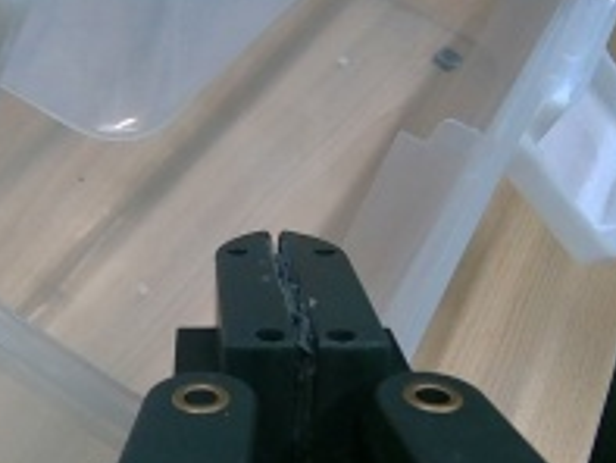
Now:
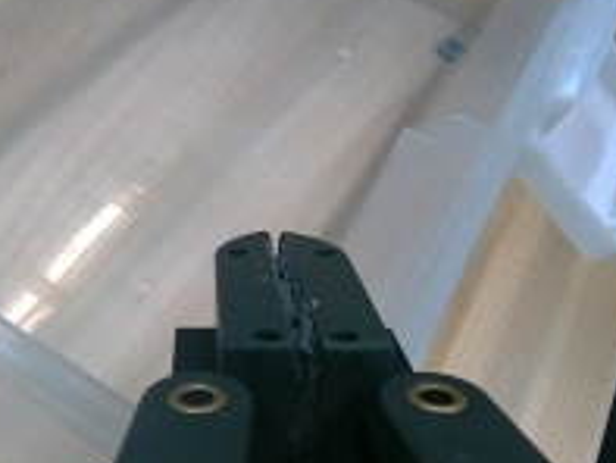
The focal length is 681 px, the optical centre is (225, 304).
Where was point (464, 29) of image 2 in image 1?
[460, 39]
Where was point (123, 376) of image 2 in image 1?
[125, 374]
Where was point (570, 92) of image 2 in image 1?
[562, 98]
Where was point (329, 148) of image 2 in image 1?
[327, 153]
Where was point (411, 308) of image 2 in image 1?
[405, 303]
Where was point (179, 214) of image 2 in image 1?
[178, 216]
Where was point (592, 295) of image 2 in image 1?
[585, 301]
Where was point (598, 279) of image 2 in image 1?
[591, 286]
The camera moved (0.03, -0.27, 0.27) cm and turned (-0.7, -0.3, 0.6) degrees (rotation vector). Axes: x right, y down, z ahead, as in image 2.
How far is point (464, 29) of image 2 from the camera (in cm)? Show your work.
In image 1: (460, 39)
Lens distortion: small
Without the rotation = (460, 39) rotated by (0.7, 0.3, -0.6) degrees = (462, 26)
Disparity in y = 26 − 29 = -3 px, too small to triangulate
Depth ≈ 34.3 cm
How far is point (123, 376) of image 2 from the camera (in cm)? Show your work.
In image 1: (125, 374)
Lens distortion: small
Without the rotation = (125, 374) rotated by (0.7, 0.3, -0.6) degrees = (129, 367)
Disparity in y = 367 − 376 = -9 px, too small to triangulate
Depth ≈ 21.2 cm
